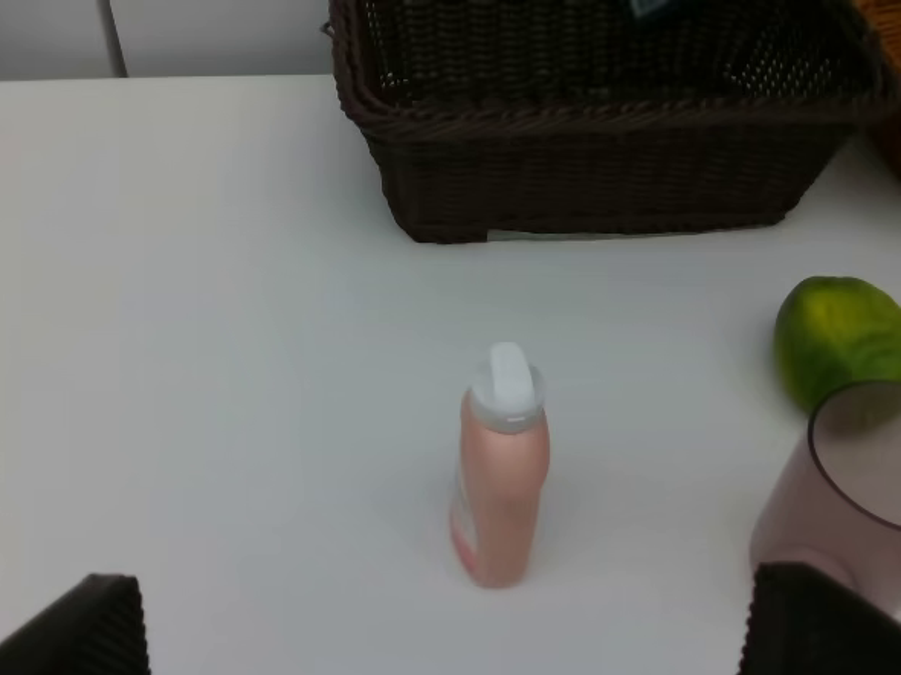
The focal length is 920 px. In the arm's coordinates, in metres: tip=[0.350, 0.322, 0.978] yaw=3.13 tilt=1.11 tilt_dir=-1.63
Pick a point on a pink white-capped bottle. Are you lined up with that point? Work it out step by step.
Pink white-capped bottle: at (504, 475)
Where the gripper would land if lowered vertically: below the image
Error right in the image ≈ 0.045 m
Error up in the image ≈ 0.135 m
Image right, in the arm's axes = (cos(yaw), sin(yaw)) = (cos(3.13), sin(3.13)) = (-1.000, 0.012)
Image up, in the arm's axes = (-sin(yaw), cos(yaw)) = (-0.012, -1.000)
Move = error right × image right + error up × image up = 0.045 × (-1.000, 0.012) + 0.135 × (-0.012, -1.000) = (-0.047, -0.134) m
Goal = tip + move = (0.350, 0.322) + (-0.047, -0.134) = (0.303, 0.188) m
Distance to move = √((-0.047)² + (-0.134)²) = 0.142 m
Lined up (within 0.02 m)? 0.142 ≥ 0.02, so no
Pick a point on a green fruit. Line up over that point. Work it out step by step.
Green fruit: at (839, 341)
Where the gripper would land if lowered vertically: below the image
Error right in the image ≈ 0.211 m
Error up in the image ≈ 0.232 m
Image right, in the arm's axes = (cos(yaw), sin(yaw)) = (cos(3.13), sin(3.13)) = (-1.000, 0.012)
Image up, in the arm's axes = (-sin(yaw), cos(yaw)) = (-0.012, -1.000)
Move = error right × image right + error up × image up = 0.211 × (-1.000, 0.012) + 0.232 × (-0.012, -1.000) = (-0.214, -0.229) m
Goal = tip + move = (0.350, 0.322) + (-0.214, -0.229) = (0.136, 0.093) m
Distance to move = √((-0.214)² + (-0.229)²) = 0.313 m
Lined up to begin with (within 0.02 m)? 0.313 ≥ 0.02, so no
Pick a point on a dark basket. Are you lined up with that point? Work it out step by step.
Dark basket: at (596, 170)
Where the gripper would land if lowered vertically: below the image
Error right in the image ≈ 0.109 m
Error up in the image ≈ 0.338 m
Image right, in the arm's axes = (cos(yaw), sin(yaw)) = (cos(3.13), sin(3.13)) = (-1.000, 0.012)
Image up, in the arm's axes = (-sin(yaw), cos(yaw)) = (-0.012, -1.000)
Move = error right × image right + error up × image up = 0.109 × (-1.000, 0.012) + 0.338 × (-0.012, -1.000) = (-0.113, -0.337) m
Goal = tip + move = (0.350, 0.322) + (-0.113, -0.337) = (0.237, -0.015) m
Distance to move = √((-0.113)² + (-0.337)²) = 0.355 m
Lined up (within 0.02 m)? 0.355 ≥ 0.02, so no
